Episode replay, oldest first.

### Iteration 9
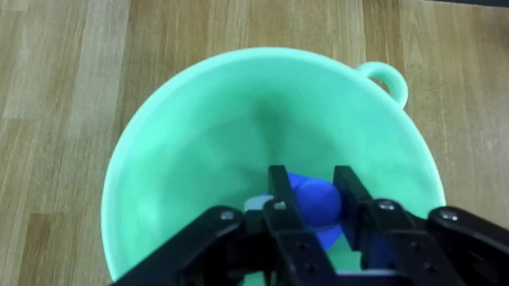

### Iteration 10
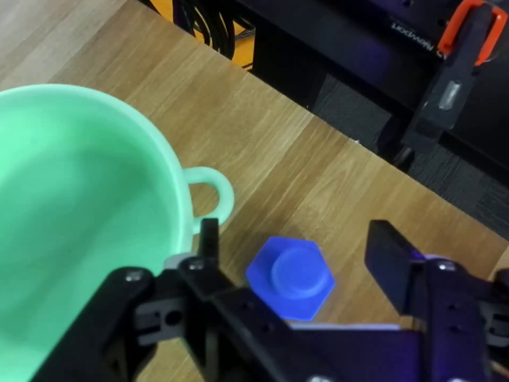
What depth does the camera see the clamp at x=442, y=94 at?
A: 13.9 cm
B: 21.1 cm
B
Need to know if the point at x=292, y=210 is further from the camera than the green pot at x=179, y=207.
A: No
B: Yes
B
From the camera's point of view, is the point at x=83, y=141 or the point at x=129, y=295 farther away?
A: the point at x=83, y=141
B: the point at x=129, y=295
A
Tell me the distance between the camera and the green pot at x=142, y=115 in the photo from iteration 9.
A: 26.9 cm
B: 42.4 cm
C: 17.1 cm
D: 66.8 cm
C
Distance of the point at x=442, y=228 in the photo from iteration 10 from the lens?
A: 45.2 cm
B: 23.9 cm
B
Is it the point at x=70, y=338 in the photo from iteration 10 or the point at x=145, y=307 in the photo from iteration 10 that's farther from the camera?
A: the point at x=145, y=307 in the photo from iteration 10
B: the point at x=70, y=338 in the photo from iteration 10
A
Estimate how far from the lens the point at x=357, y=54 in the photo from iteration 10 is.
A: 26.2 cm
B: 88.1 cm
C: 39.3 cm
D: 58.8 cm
A
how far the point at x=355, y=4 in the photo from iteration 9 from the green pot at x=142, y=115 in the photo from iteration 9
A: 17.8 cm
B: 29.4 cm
A
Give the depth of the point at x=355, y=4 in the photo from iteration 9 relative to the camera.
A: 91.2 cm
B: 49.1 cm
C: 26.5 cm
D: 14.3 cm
C
